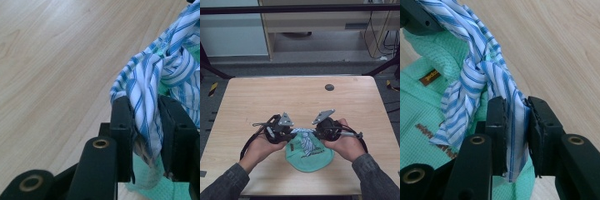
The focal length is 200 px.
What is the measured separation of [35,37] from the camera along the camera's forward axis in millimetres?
266

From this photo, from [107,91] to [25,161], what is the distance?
107mm

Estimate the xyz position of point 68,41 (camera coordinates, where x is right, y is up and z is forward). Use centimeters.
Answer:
(-3.8, 7.3, 25.3)

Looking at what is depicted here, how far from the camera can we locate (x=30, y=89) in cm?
23.6

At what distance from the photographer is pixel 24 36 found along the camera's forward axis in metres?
0.270

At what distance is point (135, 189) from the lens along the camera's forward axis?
0.167 metres

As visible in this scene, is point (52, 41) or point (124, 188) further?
point (52, 41)

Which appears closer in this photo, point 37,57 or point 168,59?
point 168,59

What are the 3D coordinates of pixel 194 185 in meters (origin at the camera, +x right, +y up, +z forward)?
(0.034, -0.031, 0.067)

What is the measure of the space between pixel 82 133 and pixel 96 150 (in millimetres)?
136

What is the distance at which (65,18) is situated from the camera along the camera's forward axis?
0.270 metres

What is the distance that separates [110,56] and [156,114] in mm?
156

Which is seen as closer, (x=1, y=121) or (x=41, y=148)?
(x=41, y=148)

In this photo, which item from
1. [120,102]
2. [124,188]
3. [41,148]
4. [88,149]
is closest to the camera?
[88,149]

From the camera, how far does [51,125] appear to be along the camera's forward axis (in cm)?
21.3

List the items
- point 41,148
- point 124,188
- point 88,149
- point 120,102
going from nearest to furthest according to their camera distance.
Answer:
1. point 88,149
2. point 120,102
3. point 124,188
4. point 41,148

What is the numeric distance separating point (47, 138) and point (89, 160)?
0.504 feet

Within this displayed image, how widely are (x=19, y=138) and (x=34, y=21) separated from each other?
0.159m

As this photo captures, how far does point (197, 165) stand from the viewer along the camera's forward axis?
0.064m

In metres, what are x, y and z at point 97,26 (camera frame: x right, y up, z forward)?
(-0.003, 0.094, 0.255)

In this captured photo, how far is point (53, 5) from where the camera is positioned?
284 millimetres

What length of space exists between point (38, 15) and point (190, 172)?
280mm

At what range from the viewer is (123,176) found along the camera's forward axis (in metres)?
0.075
